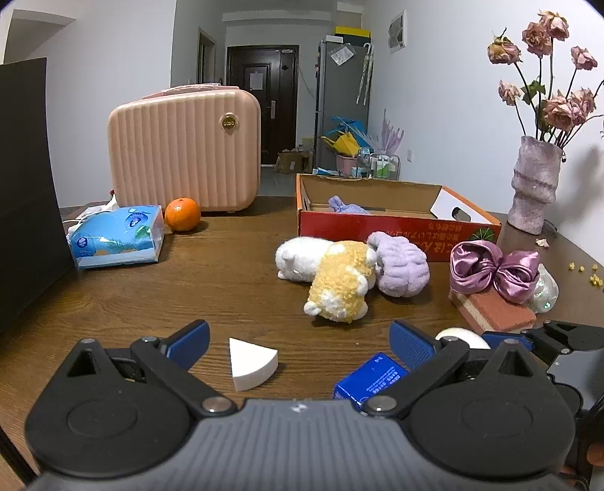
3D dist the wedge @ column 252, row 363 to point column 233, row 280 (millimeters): 157
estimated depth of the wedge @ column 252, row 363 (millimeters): 208
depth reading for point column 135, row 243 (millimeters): 343
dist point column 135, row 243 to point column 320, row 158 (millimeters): 2965
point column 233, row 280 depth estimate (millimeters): 349
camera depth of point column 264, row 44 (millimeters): 3724
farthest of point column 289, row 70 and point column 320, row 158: point column 289, row 70
